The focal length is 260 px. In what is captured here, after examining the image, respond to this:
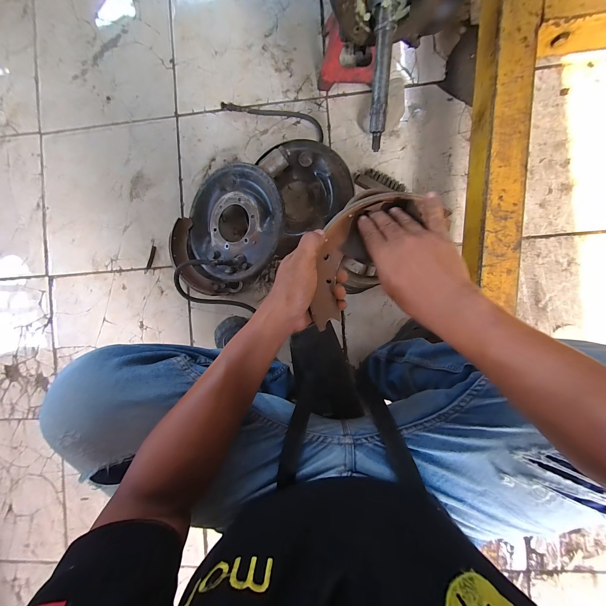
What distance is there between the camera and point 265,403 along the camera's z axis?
14.93 inches

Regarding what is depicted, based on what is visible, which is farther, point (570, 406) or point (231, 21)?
point (231, 21)

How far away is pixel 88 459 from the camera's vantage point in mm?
254

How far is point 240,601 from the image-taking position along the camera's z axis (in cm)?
16.7

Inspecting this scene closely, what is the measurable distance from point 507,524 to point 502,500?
0.103 feet

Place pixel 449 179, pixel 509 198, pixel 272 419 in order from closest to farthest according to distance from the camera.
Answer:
pixel 272 419, pixel 509 198, pixel 449 179

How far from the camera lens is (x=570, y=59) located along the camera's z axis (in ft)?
1.949

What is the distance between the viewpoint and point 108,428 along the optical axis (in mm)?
256

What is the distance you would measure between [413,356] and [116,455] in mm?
464

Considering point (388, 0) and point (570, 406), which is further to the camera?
point (388, 0)

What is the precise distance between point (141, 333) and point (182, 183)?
1.382 ft

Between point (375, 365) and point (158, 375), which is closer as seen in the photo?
point (158, 375)

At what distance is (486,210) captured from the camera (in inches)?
18.70

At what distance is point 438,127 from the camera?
63.6 centimetres

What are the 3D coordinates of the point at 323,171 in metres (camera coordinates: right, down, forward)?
(0.047, -0.306, 0.599)

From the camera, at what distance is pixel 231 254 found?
0.639 metres

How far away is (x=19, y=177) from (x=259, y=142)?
684 millimetres

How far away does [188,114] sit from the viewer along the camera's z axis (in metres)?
0.683

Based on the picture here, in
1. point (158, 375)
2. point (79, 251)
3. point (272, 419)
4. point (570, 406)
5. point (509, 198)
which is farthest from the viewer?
point (79, 251)

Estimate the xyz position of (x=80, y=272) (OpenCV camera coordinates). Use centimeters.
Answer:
(-61.9, -8.6, 71.4)

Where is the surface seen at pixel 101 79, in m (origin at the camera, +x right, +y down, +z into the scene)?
(-0.546, -0.606, 0.698)

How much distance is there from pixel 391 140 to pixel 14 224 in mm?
1044

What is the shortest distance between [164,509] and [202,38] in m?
0.996
